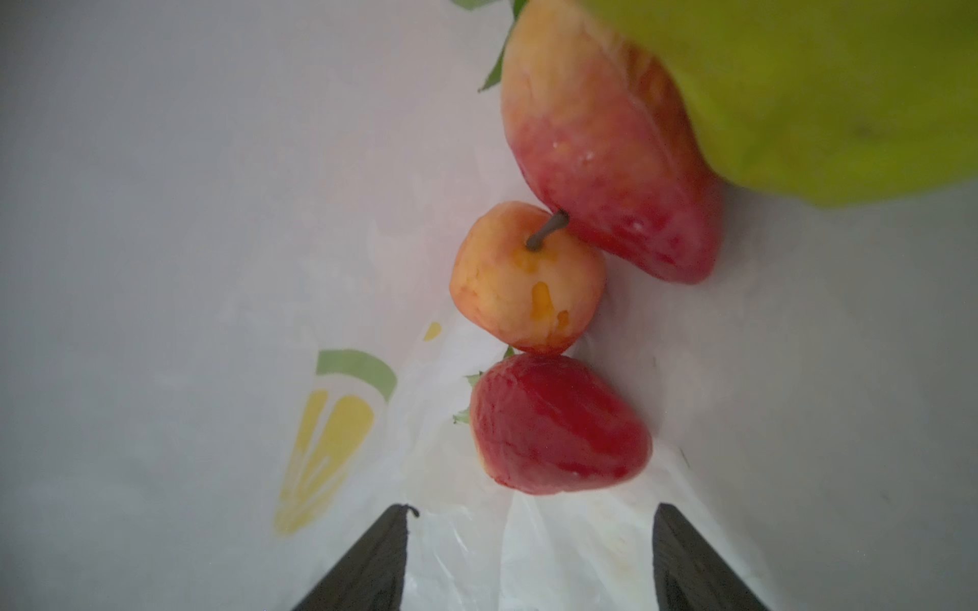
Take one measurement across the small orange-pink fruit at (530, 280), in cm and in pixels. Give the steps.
Actual size ≈ 4.4 cm
Edge pixels: (465, 238), (591, 320)
Size in pixels = sqrt((591 - 465)^2 + (320 - 238)^2) = 150 px
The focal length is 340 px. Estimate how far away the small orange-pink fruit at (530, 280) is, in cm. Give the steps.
Depth = focal length * actual size / size in pixels = 340 * 4.4 / 150 = 10.0 cm
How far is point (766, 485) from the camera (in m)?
0.09
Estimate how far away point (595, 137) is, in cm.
6.7
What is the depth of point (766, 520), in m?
0.09
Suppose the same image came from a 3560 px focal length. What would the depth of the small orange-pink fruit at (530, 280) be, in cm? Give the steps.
Depth = focal length * actual size / size in pixels = 3560 * 4.4 / 150 = 104.4 cm
